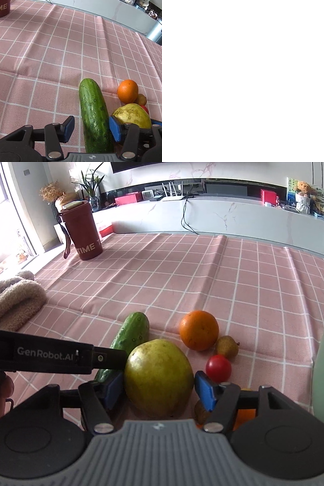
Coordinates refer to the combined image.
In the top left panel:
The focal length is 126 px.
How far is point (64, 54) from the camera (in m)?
0.243
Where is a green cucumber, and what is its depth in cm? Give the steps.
Location: (95, 115)
Edges: (81, 117), (108, 114)
Size in the image = sqrt((108 - 81)**2 + (117 - 114)**2) = 27 px
Real size ~ 3.6 cm
Distance from the camera = focal length * real size / size in the image = 126 * 3.6 / 27 = 16.8 cm
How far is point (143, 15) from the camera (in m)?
1.415
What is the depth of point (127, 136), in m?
0.081
